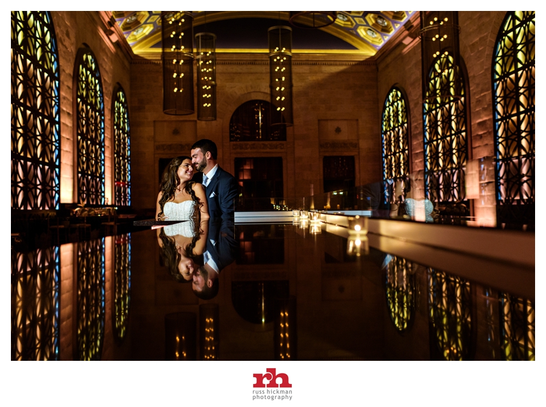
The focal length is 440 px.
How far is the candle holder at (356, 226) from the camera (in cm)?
295.7
